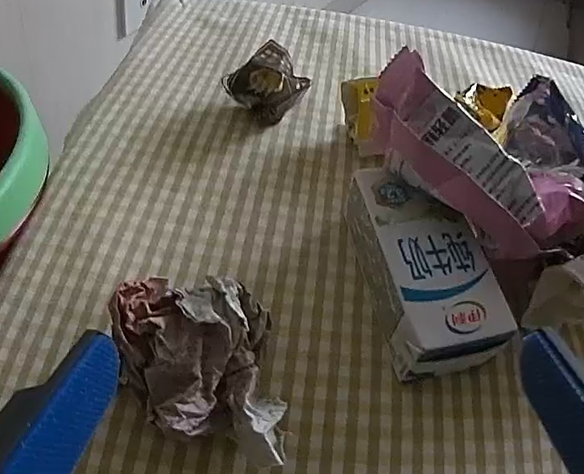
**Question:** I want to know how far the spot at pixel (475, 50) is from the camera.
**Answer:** 17.8 in

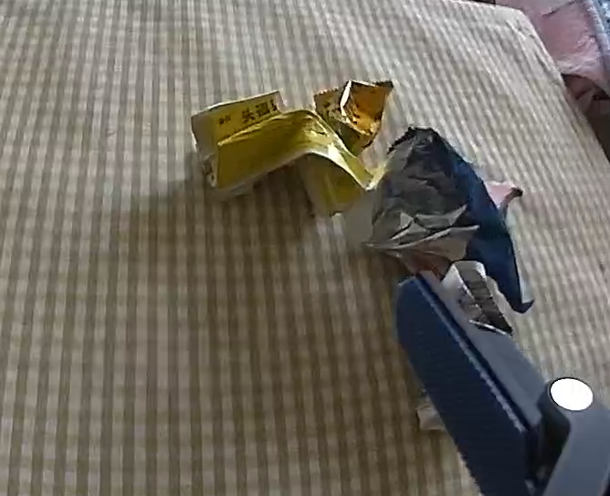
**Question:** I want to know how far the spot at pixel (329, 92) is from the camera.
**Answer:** 14.5 in

